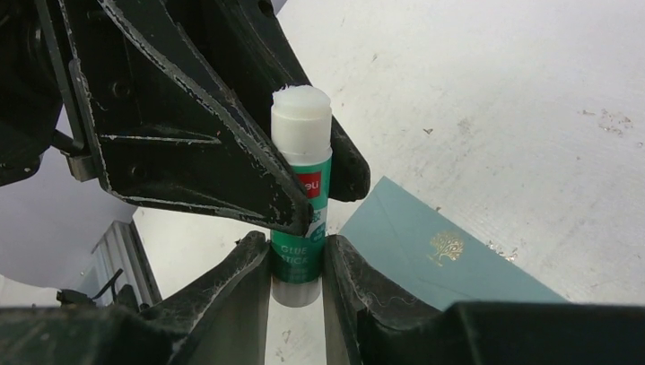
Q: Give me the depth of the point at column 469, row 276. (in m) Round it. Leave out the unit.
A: 0.34
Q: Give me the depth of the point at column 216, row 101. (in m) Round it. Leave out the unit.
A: 0.11
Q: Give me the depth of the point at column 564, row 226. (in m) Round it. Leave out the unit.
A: 0.31
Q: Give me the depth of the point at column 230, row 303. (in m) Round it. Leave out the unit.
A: 0.08
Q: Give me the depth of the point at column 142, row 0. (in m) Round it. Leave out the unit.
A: 0.11
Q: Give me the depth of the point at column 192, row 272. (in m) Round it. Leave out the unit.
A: 0.57
